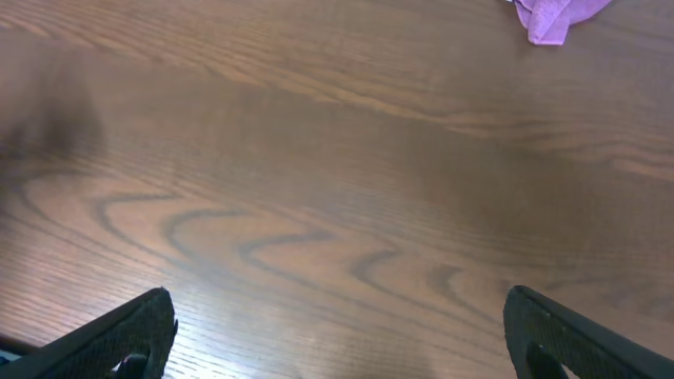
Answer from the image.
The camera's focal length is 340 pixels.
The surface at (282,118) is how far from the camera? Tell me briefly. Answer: Roughly 465 mm from the viewpoint.
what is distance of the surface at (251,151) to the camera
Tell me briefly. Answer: 450 mm from the camera.
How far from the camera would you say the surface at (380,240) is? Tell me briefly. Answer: Estimated at 413 mm.
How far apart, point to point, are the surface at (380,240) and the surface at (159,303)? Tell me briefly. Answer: I get 339 mm.
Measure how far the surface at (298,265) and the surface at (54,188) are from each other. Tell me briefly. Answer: Approximately 329 mm.
